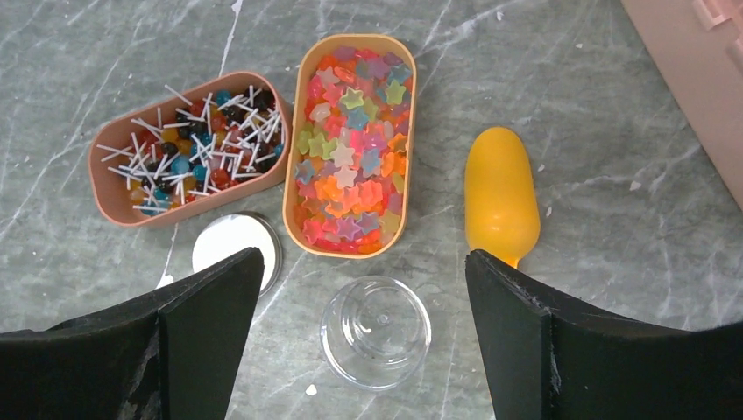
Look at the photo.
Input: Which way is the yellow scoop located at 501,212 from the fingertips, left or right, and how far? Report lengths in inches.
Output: 4.0in to the right
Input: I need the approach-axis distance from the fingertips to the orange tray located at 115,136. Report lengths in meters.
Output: 0.197m
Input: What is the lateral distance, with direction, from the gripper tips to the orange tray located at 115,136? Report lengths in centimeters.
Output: 24.2cm to the left
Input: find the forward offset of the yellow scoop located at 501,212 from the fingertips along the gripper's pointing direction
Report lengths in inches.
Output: 4.3in
